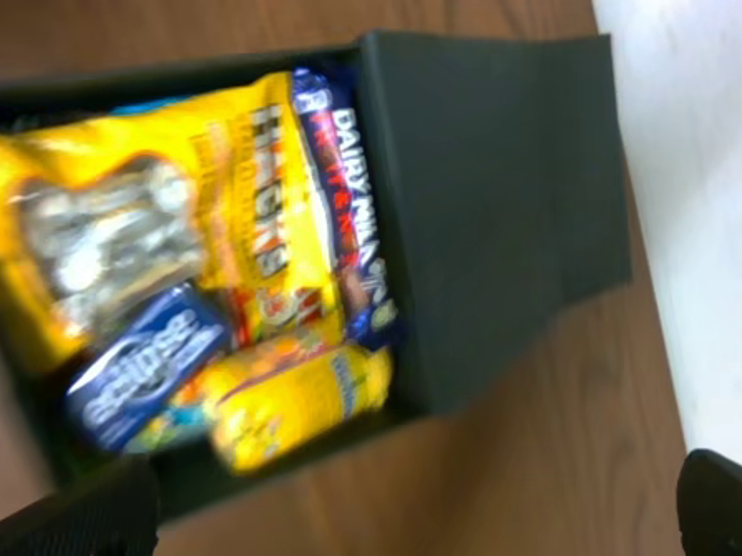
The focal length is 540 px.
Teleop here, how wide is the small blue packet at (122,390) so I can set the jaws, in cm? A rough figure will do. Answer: 4 centimeters.
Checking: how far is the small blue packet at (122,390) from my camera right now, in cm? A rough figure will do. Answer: 25 centimeters.
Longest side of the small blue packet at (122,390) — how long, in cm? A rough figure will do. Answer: 8 centimeters.
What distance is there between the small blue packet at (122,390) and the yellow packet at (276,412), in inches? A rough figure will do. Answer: 3 inches.
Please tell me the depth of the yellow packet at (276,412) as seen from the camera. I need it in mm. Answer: 258 millimeters.
